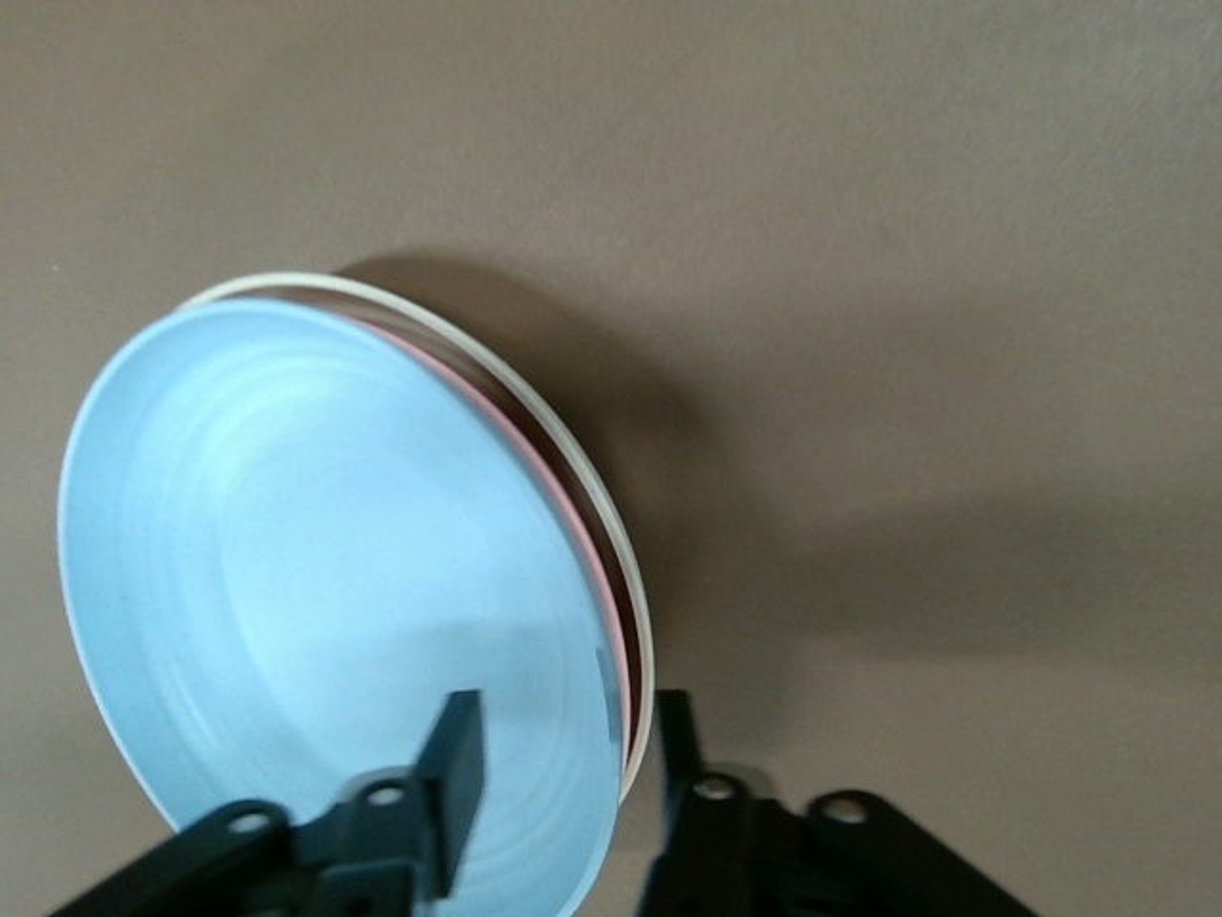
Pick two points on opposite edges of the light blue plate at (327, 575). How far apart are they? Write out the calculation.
Real span ≈ 16.7 cm
Edge pixels: (60, 488), (653, 681)
Apparent span = √((653 - 60)² + (681 - 488)²) = 624 px
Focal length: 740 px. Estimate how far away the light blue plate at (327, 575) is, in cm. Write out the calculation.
Distance = focal length × real span / apparent span = 740 × 16.7 / 624 = 19.8 cm
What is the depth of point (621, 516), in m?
0.199
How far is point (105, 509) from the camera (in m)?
0.206
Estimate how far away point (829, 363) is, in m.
0.170
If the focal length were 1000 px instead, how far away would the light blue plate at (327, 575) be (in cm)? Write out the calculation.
Distance = focal length × real span / apparent span = 1000 × 16.7 / 624 = 26.8 cm
